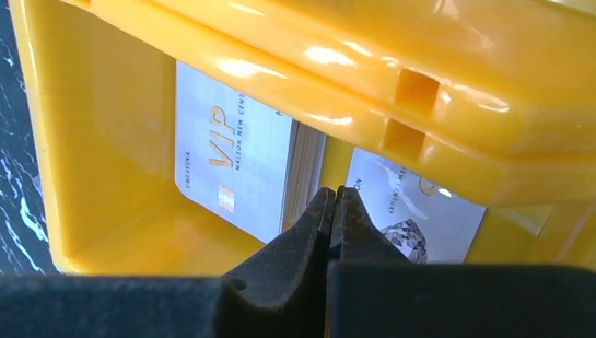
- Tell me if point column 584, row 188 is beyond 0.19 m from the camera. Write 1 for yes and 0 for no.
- 0
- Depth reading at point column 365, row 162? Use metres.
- I'd estimate 0.179 m.
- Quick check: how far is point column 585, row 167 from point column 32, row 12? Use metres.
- roughly 0.142 m
